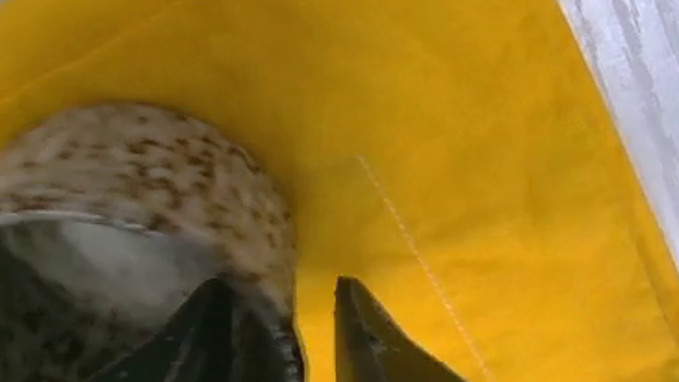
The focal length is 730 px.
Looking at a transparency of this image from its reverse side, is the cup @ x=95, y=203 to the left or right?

right

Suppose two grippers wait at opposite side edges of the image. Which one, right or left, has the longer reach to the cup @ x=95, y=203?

right

